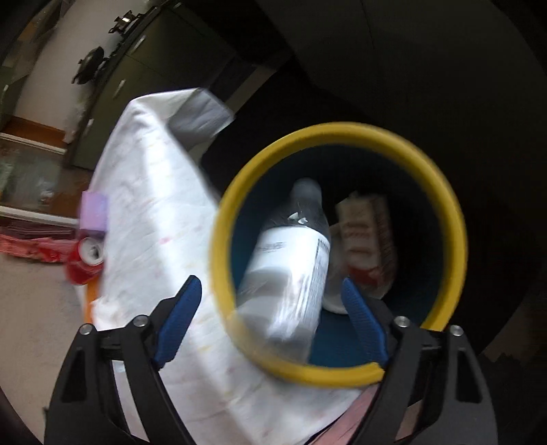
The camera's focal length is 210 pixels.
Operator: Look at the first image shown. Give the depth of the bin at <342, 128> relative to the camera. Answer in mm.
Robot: 155 millimeters
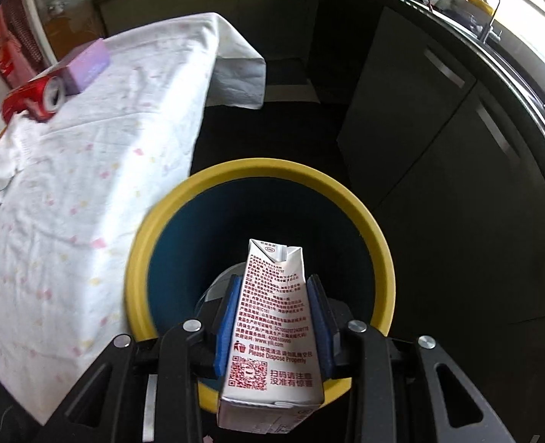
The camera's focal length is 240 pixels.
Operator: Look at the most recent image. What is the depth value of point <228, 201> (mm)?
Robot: 246 millimeters
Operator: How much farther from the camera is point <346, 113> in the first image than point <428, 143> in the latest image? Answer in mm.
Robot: 344 millimeters
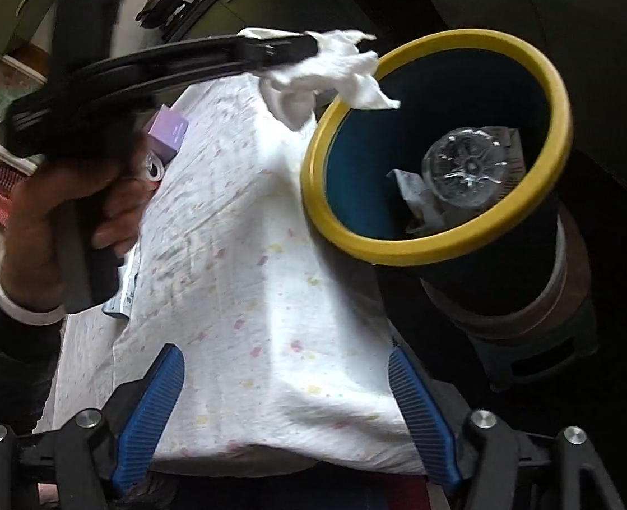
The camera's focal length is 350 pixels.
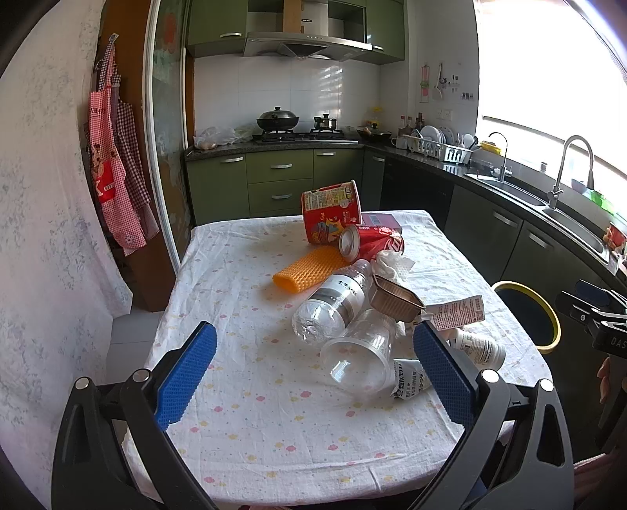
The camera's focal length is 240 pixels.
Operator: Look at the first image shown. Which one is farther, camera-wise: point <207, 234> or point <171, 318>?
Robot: point <207, 234>
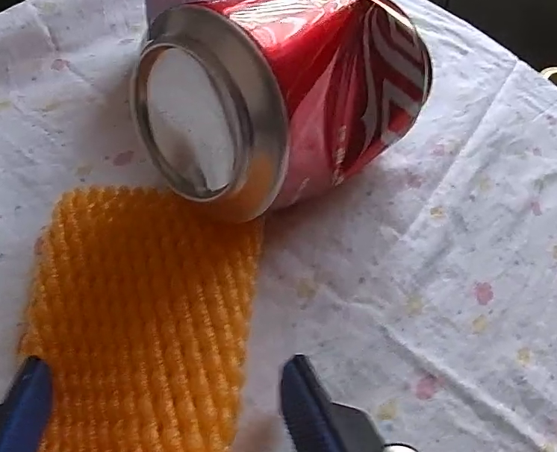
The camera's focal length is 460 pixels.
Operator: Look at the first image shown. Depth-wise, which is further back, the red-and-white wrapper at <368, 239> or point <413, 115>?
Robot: point <413, 115>
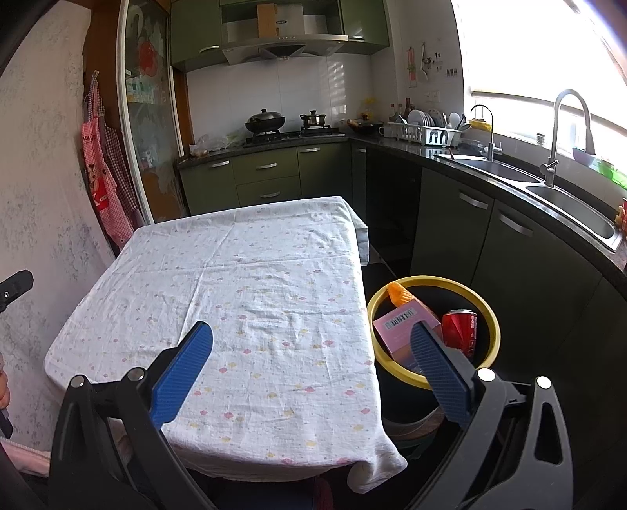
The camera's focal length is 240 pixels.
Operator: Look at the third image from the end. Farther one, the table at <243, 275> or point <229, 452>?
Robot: the table at <243, 275>
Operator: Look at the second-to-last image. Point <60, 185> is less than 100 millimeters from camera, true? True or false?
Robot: false
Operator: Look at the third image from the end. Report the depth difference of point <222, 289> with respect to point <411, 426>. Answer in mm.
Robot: 185 millimeters
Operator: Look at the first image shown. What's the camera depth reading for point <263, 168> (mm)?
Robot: 204 millimeters
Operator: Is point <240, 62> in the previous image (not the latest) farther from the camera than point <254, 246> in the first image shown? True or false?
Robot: false
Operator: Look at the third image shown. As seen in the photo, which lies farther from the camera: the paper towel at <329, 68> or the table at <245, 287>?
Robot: the table
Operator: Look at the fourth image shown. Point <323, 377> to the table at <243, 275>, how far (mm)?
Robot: 237 millimeters
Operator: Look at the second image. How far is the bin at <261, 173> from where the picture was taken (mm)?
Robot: 226 millimeters
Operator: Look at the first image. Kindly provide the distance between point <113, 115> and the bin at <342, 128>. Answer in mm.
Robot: 1594 millimeters
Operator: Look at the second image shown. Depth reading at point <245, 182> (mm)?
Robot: 232 millimeters
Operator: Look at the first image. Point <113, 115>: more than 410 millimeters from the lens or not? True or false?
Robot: true
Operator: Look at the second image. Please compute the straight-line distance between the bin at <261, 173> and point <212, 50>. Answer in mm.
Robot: 212 millimeters
